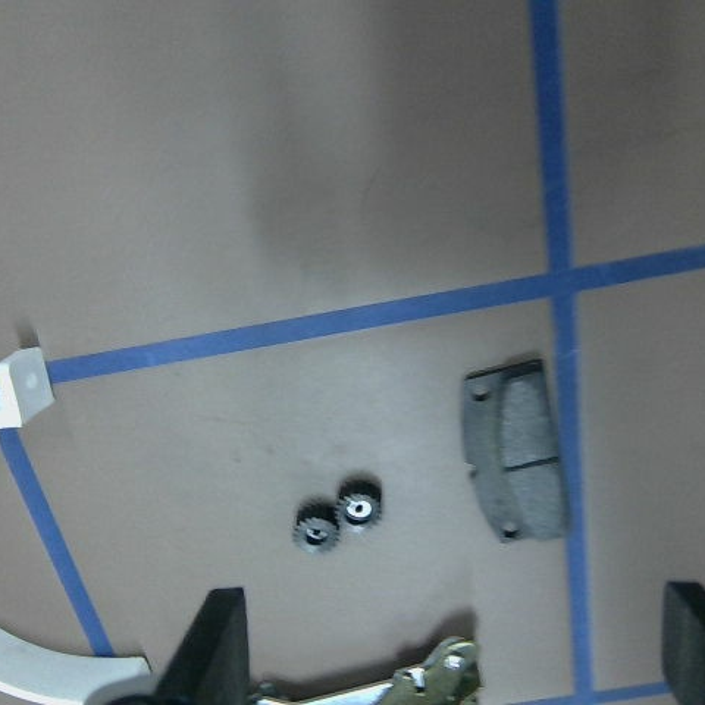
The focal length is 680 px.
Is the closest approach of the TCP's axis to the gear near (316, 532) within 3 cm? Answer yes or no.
No.
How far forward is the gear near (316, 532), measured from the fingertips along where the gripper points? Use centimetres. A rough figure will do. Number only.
15
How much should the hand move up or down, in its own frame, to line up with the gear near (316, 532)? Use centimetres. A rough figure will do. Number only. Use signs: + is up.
-4
